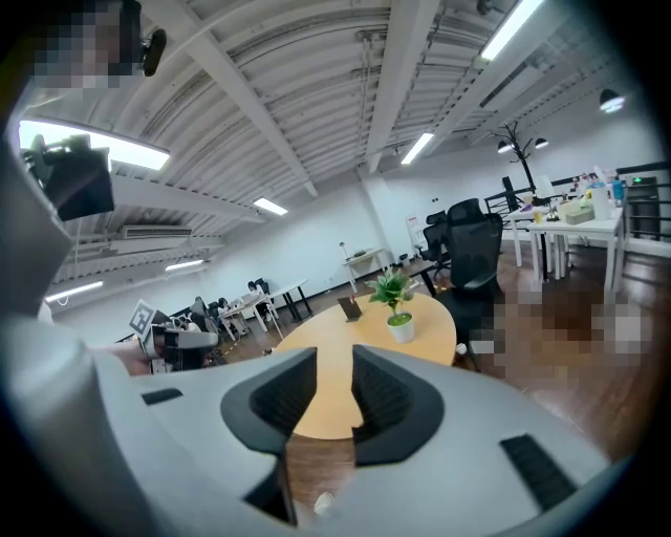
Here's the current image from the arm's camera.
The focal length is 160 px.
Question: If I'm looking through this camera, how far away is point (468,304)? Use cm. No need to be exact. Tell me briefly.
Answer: From the lens, point (468,304) is about 94cm away.

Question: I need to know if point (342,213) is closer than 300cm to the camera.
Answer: no

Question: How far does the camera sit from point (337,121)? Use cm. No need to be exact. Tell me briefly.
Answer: In camera coordinates, point (337,121) has a depth of 199cm.

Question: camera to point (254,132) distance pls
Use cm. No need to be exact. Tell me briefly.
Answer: The estimated depth of point (254,132) from the camera is 159cm.

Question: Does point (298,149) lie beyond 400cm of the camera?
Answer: no

